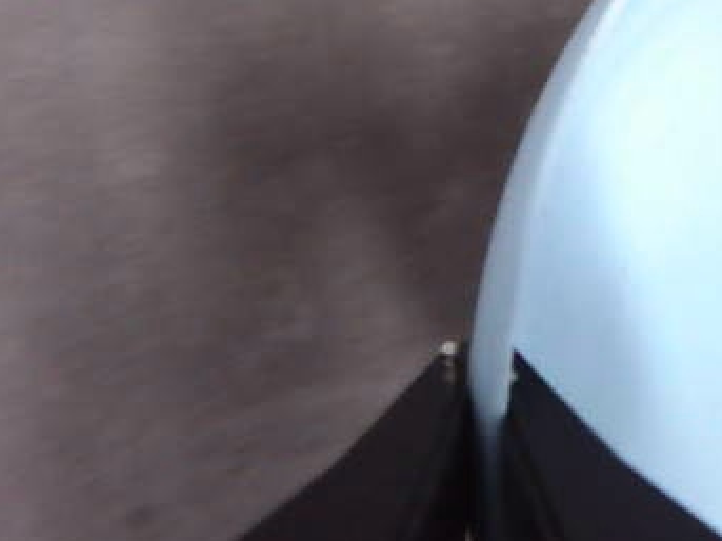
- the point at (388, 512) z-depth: 8.9 centimeters
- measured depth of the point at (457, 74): 33.9 centimeters
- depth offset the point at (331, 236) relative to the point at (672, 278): 15.7 centimeters
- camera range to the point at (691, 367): 16.8 centimeters
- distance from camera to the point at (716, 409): 17.1 centimeters
